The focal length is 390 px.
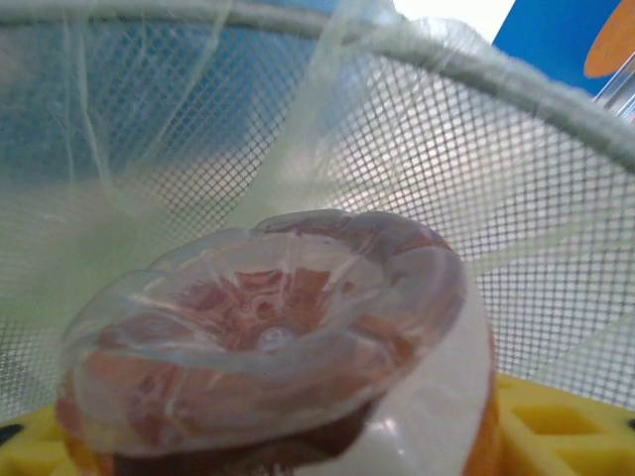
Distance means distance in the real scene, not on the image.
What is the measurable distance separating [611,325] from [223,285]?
0.376ft

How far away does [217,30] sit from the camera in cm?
10.3

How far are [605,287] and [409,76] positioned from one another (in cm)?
8.6

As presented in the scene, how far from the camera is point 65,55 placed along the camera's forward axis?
9.2 cm

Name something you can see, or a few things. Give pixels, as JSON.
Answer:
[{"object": "brown-tinted bottle", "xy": [268, 337]}]

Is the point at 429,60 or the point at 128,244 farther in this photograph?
the point at 128,244

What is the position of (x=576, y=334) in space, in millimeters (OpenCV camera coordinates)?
(83, 31, 124)

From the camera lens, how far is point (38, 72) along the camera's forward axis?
0.298 ft

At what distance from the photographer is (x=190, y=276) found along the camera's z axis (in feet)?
0.33

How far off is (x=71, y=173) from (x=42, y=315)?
6.6 centimetres

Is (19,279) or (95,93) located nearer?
(95,93)

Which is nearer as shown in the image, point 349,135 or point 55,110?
point 55,110

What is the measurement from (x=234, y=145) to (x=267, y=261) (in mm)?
46

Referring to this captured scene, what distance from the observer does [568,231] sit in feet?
0.39

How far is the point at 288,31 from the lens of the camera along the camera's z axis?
0.352 feet

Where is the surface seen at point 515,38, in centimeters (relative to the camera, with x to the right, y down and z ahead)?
(17.1, -17.3, 33.5)

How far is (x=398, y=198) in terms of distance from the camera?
0.15 m

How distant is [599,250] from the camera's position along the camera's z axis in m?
0.12
